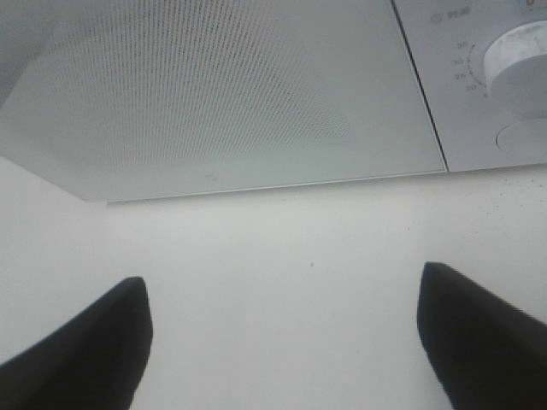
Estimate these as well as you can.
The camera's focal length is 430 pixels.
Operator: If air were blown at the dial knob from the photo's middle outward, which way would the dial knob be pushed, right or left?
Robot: Right
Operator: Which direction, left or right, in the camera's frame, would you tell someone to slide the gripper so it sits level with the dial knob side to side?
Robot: Right
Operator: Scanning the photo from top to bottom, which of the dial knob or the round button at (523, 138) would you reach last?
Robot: The round button
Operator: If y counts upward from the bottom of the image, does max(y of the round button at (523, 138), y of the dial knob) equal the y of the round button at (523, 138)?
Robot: No
